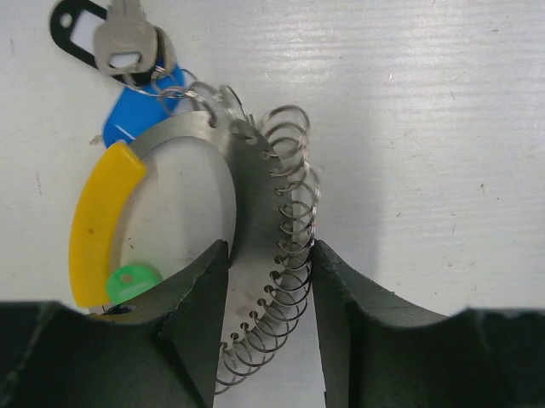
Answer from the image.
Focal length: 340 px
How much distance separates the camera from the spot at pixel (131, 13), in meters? 0.131 m
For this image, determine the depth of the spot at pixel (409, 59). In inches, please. 5.1 in
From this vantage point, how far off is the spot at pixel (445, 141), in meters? 0.138 m
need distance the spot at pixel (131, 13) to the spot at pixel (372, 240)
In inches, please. 5.4 in
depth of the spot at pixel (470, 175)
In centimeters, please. 14.1 cm
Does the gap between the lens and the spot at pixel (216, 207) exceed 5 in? yes
